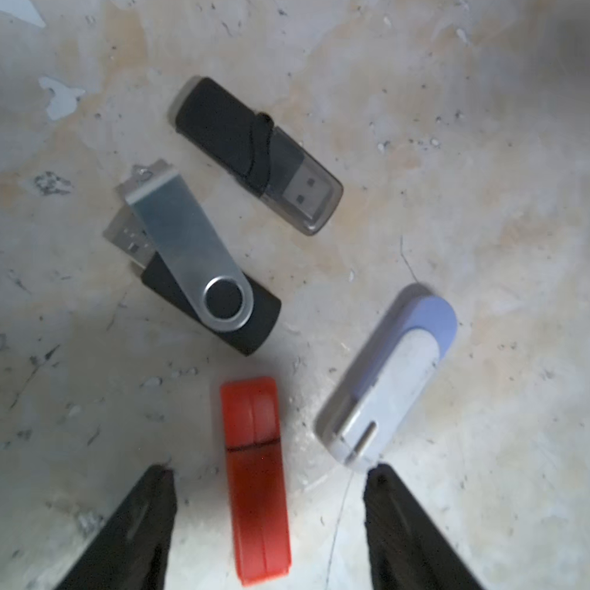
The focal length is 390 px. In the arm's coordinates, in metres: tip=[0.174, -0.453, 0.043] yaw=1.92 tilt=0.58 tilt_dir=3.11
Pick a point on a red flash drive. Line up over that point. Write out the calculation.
Red flash drive: pixel (256, 482)
Spot straight below the gripper: (259, 445)
Error right in the image ≈ 0.000 m
Error up in the image ≈ -0.009 m
Image right, in the arm's axes = (cos(yaw), sin(yaw)) = (cos(1.92), sin(1.92)) = (-0.342, 0.940)
Image up, in the arm's axes = (-sin(yaw), cos(yaw)) = (-0.940, -0.342)
Move = error right × image right + error up × image up = 0.000 × (-0.342, 0.940) + (-0.009) × (-0.940, -0.342) = (0.008, 0.003) m
Goal = tip + move = (0.174, -0.453) + (0.008, 0.003) = (0.182, -0.450) m
Length of the move = √(0.008² + 0.003²) = 0.009 m
Lined up to begin with (within 0.02 m)? 0.009 < 0.02, so yes
